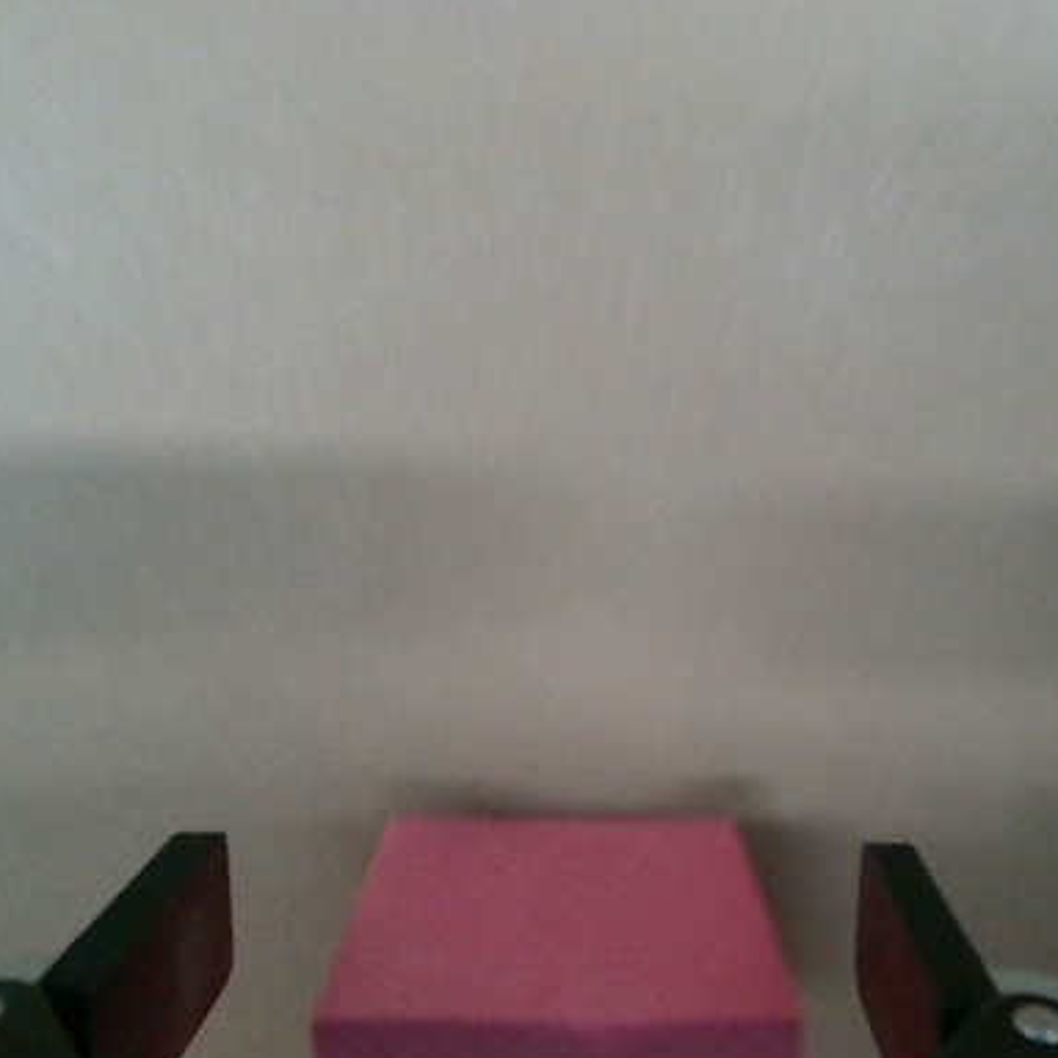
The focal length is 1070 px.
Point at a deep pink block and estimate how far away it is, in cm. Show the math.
Position in the image: (545, 976)
Opposite edges: (330, 979), (791, 979)
Size in the image = 791 - 330 = 461 px
Real size ≈ 5.8 cm
Distance = focal length × real size / size in the image = 1070 × 5.8 / 461 = 13.5 cm
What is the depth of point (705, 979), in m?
0.136
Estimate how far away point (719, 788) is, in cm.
18.0
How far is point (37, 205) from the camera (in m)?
0.168
